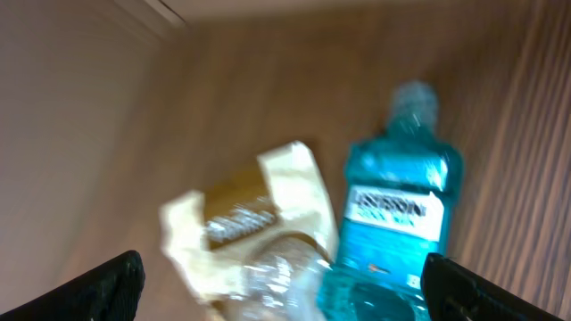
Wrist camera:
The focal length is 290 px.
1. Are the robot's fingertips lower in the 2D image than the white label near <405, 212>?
yes
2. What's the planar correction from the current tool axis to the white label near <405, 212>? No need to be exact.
right: 8 cm and down: 4 cm
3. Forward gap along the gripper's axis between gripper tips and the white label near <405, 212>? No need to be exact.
8 cm
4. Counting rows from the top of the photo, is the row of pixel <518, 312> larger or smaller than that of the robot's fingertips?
larger
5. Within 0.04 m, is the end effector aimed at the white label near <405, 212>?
no
